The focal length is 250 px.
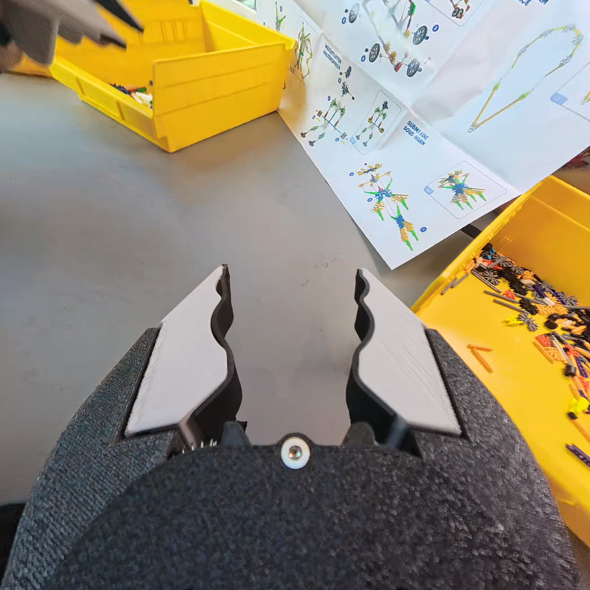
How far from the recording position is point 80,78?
12.39 inches

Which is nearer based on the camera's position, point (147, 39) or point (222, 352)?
point (222, 352)

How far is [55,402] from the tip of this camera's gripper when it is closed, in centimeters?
18.6

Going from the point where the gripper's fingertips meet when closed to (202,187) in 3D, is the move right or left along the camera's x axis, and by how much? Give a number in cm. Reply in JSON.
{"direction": "left", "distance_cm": 12.0}

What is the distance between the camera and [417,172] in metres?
0.327

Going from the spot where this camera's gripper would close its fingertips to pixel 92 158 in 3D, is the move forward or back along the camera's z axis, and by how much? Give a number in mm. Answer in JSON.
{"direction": "forward", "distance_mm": 158}

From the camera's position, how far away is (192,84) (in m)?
0.305

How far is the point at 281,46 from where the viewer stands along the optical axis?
391 mm

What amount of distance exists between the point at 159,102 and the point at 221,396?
35.6cm

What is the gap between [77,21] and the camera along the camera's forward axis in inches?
6.74

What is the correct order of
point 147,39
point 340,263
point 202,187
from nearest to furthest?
point 340,263
point 202,187
point 147,39

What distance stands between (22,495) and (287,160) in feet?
1.442

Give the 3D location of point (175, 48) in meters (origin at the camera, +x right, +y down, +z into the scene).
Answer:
(-0.215, -0.445, 0.446)

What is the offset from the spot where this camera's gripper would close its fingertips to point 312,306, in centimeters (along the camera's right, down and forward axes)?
(1.8, 2.6, 9.9)

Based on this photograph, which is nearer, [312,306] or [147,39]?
[312,306]

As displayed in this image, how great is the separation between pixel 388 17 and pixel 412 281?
33.4 cm

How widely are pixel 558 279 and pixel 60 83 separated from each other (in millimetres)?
779

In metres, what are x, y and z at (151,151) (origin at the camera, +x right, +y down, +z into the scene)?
(-0.198, -0.198, 0.341)

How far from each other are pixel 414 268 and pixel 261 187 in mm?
230

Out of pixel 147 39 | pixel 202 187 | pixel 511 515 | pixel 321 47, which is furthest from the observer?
pixel 147 39

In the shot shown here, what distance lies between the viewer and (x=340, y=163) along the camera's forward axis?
39.8 cm

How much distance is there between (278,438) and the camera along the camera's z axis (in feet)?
0.595

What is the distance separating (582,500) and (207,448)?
22.6 cm

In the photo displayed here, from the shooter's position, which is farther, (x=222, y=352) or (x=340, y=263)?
(x=340, y=263)

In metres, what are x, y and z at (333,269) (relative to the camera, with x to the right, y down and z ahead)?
(0.045, -0.030, 0.285)

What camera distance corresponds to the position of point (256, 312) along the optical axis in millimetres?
236

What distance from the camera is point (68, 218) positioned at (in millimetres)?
254
